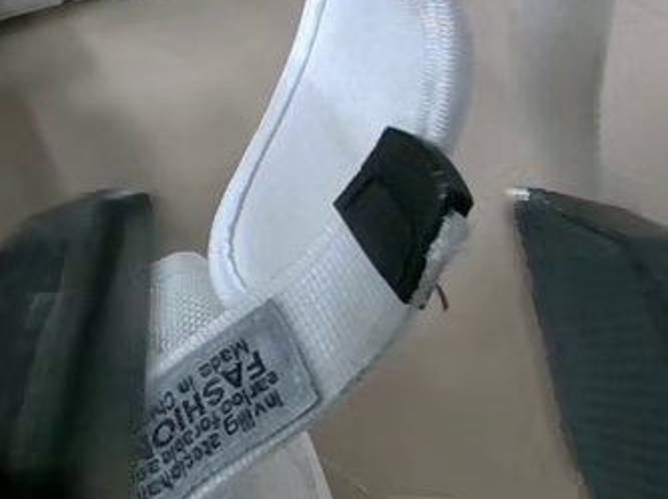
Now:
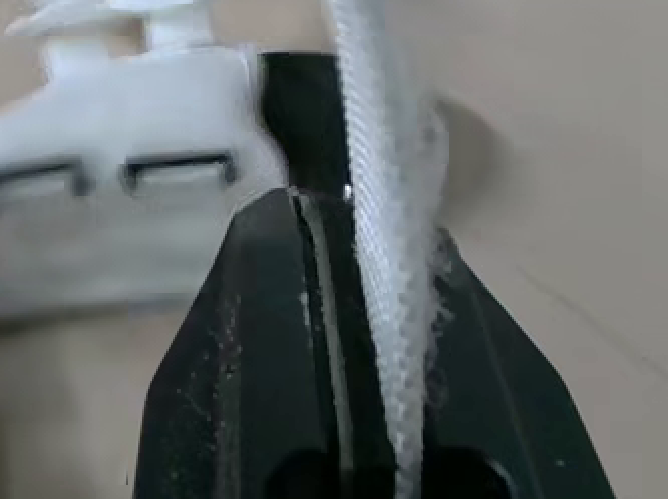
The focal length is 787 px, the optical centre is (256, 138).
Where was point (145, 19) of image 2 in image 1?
out of view
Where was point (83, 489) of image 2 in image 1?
[112, 117]
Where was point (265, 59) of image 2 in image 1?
out of view
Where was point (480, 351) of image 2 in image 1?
on the gripper
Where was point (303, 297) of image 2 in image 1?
on the gripper
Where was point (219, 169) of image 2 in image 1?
out of view
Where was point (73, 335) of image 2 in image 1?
[80, 17]
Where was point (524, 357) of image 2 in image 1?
on the gripper
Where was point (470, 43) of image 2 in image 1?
out of view
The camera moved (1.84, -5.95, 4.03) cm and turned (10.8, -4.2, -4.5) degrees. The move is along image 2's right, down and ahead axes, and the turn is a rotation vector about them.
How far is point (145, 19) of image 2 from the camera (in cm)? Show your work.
In image 1: out of view, so can't triangulate
Estimated depth ≈ 30.0 cm
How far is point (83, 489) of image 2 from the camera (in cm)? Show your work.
In image 1: (112, 117)
Lens distortion: small
Without the rotation = (112, 117) rotated by (-10.8, 4.2, 4.5) degrees = (166, 257)
Shift in y = 257 − 489 = -232 px
Pixels from centre = 257 − 138 = 119 px
Depth = (focal length × move down − pixels from centre × move ahead) / shift = (787 × (-5.95) − 119 × 4.03) / (-232) = (-4682.65 − 479.57) / (-232) = -5162.22 / (-232) = 22.3 cm
